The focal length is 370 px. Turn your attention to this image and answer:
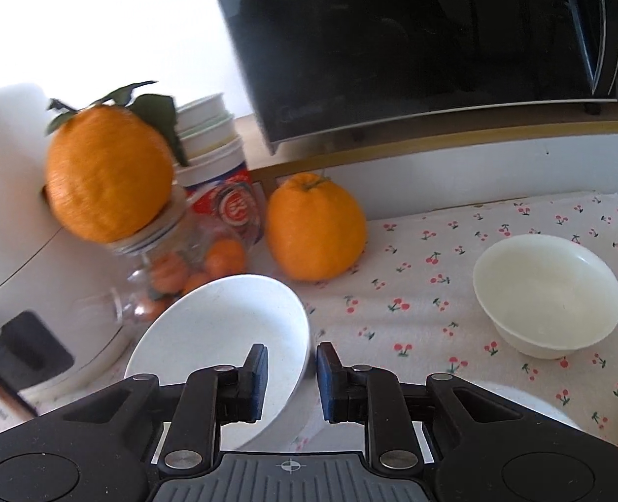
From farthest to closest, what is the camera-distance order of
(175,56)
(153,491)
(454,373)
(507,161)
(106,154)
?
(175,56) > (507,161) > (454,373) > (106,154) > (153,491)

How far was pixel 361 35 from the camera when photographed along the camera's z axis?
0.277 meters

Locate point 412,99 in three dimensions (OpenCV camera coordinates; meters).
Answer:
(0.095, -0.138, 0.306)

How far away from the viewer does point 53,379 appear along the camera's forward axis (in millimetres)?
284

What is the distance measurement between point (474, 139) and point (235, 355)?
32.9 cm

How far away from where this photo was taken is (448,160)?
375mm

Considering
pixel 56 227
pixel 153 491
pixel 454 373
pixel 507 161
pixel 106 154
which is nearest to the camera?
pixel 153 491

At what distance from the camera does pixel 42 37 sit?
1.506 feet

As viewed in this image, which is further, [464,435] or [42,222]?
[42,222]

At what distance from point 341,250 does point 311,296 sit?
53mm

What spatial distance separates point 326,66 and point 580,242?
11.62 inches

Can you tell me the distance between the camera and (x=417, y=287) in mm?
312

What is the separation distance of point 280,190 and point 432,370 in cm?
19.5

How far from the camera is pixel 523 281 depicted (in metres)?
0.259

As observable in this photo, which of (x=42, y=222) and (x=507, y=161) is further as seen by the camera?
(x=507, y=161)

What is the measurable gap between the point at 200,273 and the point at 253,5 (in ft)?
0.782

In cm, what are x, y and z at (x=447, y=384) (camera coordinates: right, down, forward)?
(3.5, 3.3, 8.4)

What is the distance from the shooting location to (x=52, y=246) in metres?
0.262

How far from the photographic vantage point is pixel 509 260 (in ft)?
0.847

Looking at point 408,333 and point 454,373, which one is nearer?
point 454,373

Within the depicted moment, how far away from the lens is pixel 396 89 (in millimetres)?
302

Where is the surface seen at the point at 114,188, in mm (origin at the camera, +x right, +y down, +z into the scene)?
(-123, -41, 208)

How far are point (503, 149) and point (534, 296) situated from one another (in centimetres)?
18.0
